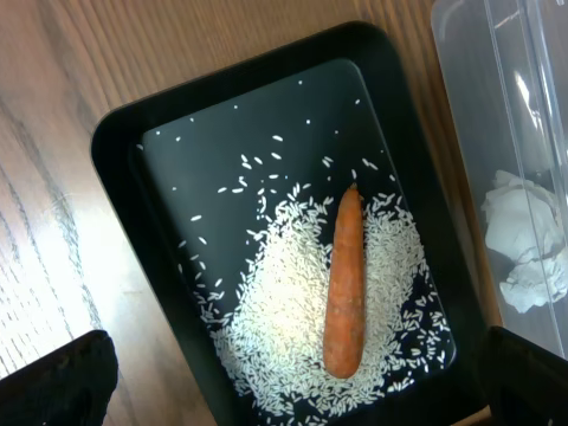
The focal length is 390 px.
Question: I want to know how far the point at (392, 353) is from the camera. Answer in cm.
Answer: 28.9 cm

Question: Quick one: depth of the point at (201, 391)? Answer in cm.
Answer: 24.5 cm

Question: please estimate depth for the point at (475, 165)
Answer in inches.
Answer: 11.0 in

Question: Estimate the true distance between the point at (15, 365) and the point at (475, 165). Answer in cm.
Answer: 35.1 cm

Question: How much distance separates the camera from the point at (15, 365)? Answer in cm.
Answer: 26.2 cm

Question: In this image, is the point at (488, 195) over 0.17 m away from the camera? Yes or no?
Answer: Yes

